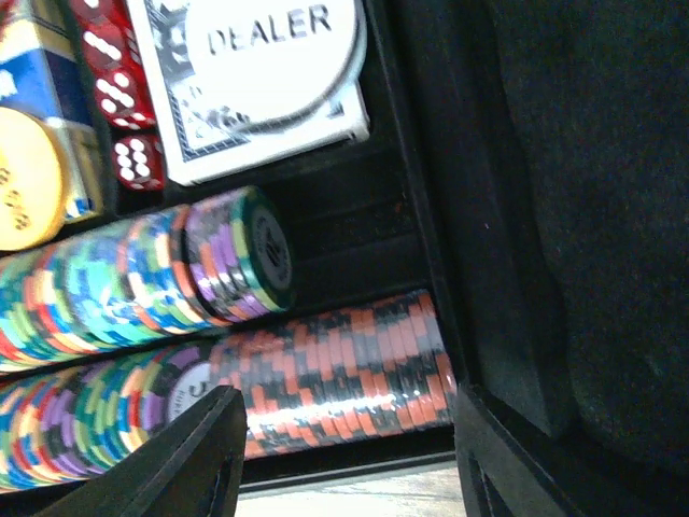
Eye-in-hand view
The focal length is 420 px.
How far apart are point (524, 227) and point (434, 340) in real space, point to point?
~3.8 centimetres.
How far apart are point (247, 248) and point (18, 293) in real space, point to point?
~7.6 centimetres.
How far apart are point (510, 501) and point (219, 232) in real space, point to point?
~9.2 centimetres.
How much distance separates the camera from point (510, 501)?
~7.1 centimetres.
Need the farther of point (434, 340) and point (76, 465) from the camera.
Point (76, 465).
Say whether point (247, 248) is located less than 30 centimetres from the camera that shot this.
Yes.
